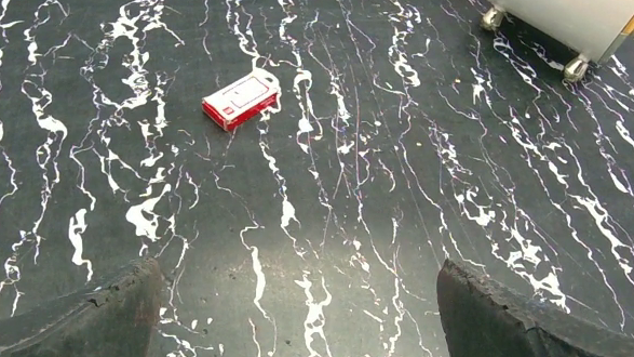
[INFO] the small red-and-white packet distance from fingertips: 35.0 centimeters
